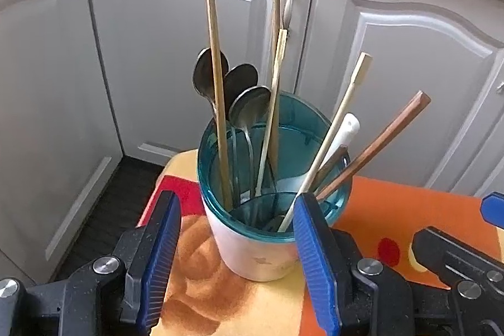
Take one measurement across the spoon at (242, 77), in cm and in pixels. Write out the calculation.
True size ≈ 3.2 cm
Edge pixels: (224, 96), (254, 66)
Apparent size = √((254 - 224)² + (96 - 66)²) = 42 px
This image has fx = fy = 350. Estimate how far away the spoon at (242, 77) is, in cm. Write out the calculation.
Distance from the camera = focal length × true size / apparent size = 350 × 3.2 / 42 = 26.7 cm
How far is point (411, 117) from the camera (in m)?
0.209
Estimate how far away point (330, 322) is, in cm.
6.8
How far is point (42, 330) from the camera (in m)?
0.064
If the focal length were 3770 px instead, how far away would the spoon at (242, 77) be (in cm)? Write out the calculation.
Distance from the camera = focal length × true size / apparent size = 3770 × 3.2 / 42 = 287.2 cm
